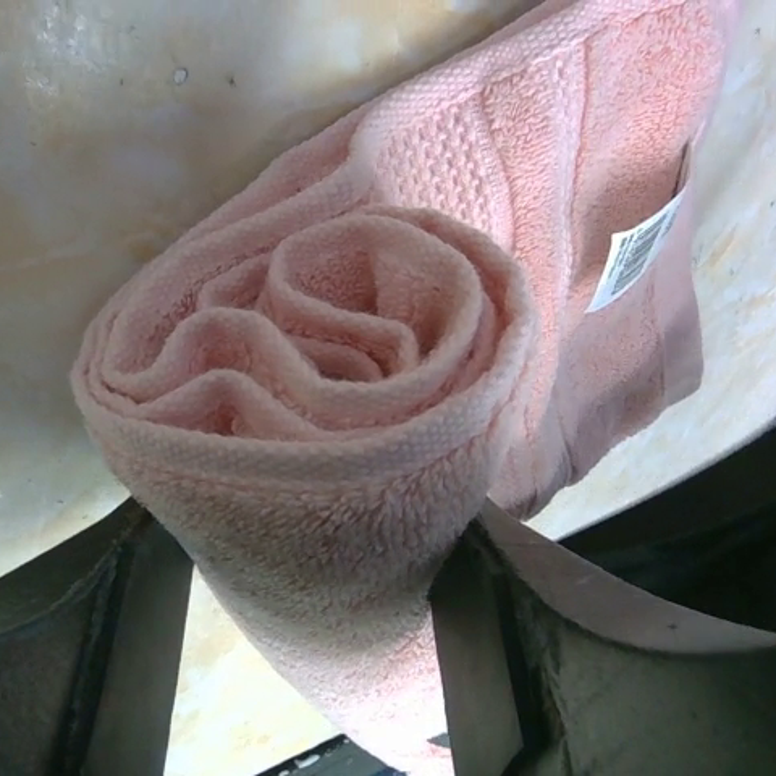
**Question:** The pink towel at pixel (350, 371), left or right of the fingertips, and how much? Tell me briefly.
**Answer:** 0.6 cm to the right, more or less.

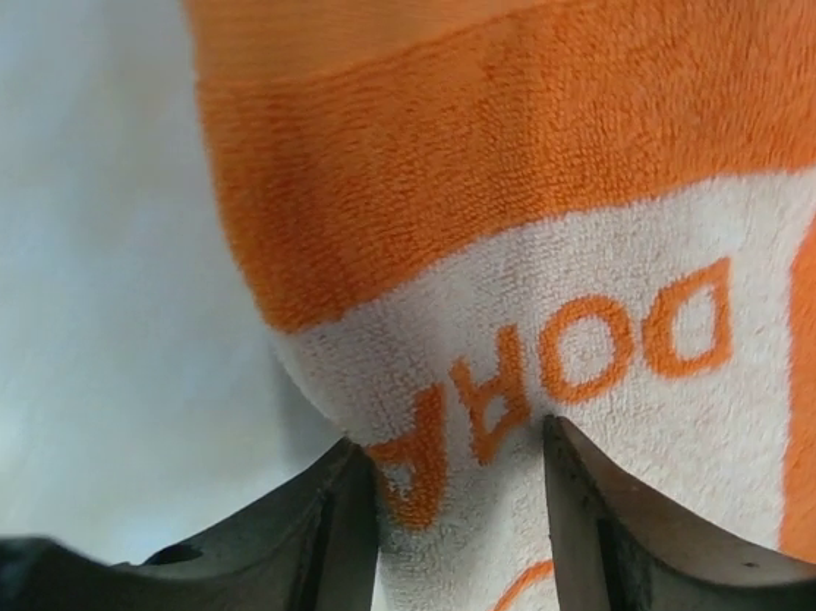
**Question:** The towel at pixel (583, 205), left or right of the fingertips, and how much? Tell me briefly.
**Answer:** 2.6 cm to the right, more or less.

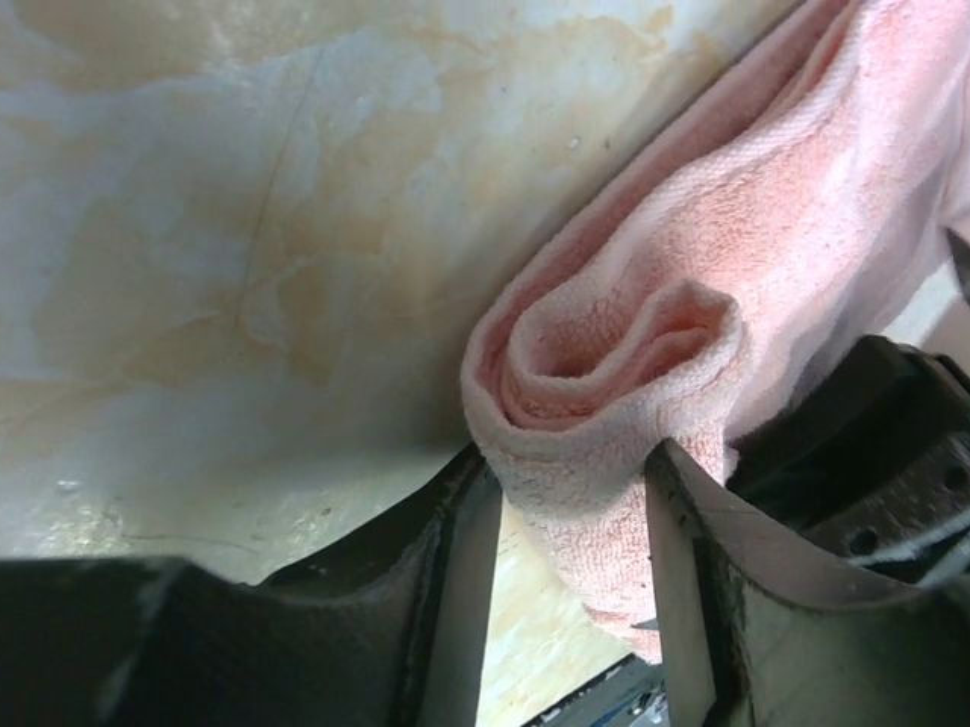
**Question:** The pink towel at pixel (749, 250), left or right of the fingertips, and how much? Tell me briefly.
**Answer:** 4.2 cm to the right, more or less.

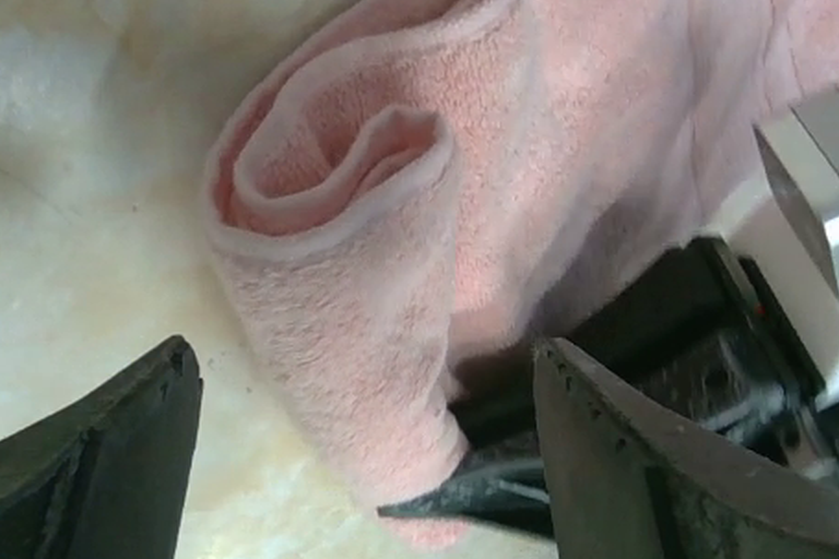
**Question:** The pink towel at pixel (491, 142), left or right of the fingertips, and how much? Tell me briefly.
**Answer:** 3.3 cm to the right, more or less.

